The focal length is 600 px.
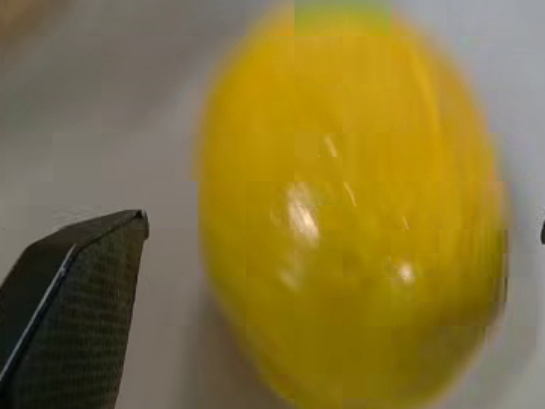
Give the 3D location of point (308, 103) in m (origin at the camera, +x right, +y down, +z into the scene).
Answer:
(0.006, -0.016, 0.092)

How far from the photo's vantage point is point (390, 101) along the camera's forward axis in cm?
9.4

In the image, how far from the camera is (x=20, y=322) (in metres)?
0.065

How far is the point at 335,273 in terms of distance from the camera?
0.279 feet

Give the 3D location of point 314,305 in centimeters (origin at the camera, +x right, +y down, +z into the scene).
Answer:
(0.6, 1.5, 8.6)

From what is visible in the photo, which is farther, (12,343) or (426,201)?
(426,201)

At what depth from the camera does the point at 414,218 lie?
0.284ft

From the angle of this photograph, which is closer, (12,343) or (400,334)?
(12,343)

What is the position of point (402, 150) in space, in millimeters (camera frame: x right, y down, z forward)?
(20, -8, 90)

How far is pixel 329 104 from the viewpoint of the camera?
0.092 metres

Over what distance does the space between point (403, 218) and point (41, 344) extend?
5.1cm

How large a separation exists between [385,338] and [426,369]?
0.010 m

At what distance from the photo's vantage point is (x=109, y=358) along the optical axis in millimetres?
83

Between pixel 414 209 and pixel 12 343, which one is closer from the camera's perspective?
pixel 12 343

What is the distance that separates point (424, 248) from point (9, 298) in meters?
0.055

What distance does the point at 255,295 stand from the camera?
0.090 meters

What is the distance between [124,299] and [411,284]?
4.2 centimetres

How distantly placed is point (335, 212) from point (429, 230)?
0.014 meters

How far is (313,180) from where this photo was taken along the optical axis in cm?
8.8

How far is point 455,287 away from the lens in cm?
8.8

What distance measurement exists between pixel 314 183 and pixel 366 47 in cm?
2.5
